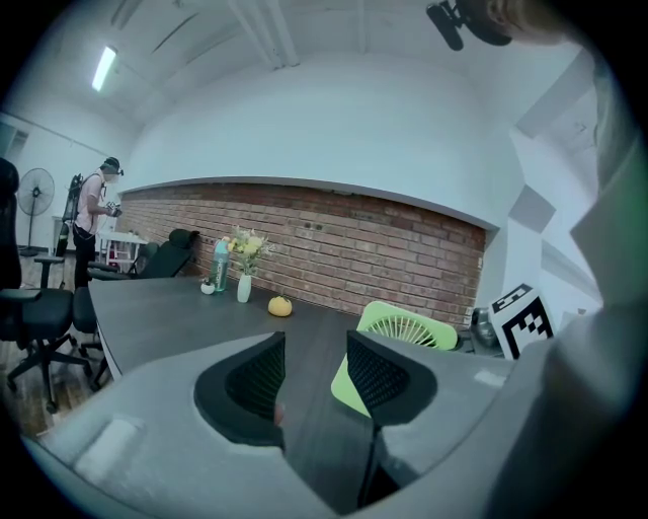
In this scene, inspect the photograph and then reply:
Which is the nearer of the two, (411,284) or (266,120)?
(411,284)

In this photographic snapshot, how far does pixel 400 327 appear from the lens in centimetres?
19.2

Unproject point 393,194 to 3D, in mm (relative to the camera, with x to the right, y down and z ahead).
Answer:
(369, -334, 722)

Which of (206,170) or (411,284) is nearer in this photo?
(411,284)

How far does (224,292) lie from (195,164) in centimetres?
117.7

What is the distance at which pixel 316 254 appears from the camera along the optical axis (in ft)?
2.960

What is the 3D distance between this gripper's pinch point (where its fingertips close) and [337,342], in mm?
466

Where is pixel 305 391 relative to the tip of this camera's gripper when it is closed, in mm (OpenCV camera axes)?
(-45, 229, 150)

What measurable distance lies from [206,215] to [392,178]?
54.73 inches

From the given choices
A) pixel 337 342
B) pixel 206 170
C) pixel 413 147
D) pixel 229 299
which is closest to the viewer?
pixel 337 342

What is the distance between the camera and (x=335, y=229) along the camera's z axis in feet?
2.918

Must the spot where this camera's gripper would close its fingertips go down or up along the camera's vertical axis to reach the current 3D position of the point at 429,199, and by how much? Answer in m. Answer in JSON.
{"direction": "up", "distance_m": 0.361}

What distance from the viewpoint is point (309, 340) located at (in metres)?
0.480

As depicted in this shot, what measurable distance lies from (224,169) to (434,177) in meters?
1.357

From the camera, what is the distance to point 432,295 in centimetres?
77.5

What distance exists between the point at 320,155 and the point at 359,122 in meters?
0.355

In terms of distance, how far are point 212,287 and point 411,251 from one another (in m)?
1.059

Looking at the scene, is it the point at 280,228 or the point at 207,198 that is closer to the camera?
the point at 280,228

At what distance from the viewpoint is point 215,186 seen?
107.2 cm

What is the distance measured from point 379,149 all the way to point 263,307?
1029mm

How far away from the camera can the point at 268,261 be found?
3.125 feet

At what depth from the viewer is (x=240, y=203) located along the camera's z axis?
3.326 ft

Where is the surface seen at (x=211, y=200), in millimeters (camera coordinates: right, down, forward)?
(-936, -485, 1072)

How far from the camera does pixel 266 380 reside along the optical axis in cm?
8.1

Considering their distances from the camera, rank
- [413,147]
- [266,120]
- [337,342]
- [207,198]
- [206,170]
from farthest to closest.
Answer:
[207,198] → [206,170] → [266,120] → [413,147] → [337,342]

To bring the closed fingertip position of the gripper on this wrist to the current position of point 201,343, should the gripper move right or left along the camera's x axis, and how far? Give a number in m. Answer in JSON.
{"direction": "left", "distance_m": 0.321}

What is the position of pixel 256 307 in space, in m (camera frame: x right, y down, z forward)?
(-0.296, 0.223, 0.636)
